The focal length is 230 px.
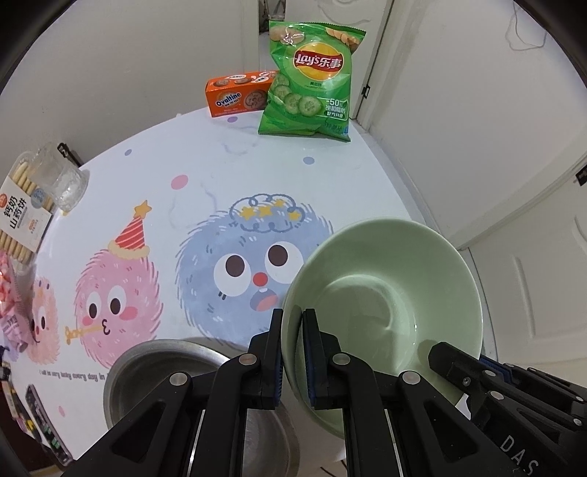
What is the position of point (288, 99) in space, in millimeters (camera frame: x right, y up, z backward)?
(-8, 203, -239)

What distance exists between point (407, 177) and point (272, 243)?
117.5 centimetres

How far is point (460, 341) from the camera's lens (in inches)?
4.10

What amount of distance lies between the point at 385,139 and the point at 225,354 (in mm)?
1398

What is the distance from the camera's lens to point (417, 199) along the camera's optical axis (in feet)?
3.570

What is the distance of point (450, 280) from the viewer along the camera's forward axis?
4.44 inches

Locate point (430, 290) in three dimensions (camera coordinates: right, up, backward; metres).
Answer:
(0.089, -0.021, -0.128)

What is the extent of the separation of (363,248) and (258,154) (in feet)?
0.706

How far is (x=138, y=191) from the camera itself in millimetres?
250

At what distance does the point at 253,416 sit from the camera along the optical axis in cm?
17.5

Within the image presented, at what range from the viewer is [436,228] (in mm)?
1023

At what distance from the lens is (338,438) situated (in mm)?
176

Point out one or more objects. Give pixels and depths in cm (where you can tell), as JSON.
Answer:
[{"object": "metal bowl", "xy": [147, 378], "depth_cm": 15.9}, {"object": "table", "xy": [220, 165], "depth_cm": 26.7}, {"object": "orange Ovaltine box", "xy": [239, 94], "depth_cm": 26.8}, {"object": "green chip bag", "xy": [312, 81], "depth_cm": 22.3}, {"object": "clear glass", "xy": [59, 180]}, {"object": "pale green bowl", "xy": [385, 294], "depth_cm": 14.9}]

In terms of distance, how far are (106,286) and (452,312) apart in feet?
1.136

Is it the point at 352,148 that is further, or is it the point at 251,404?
the point at 352,148

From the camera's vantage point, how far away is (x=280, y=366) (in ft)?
0.259

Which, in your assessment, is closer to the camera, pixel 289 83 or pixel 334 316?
pixel 334 316

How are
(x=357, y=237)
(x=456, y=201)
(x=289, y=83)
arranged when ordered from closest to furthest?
1. (x=357, y=237)
2. (x=289, y=83)
3. (x=456, y=201)
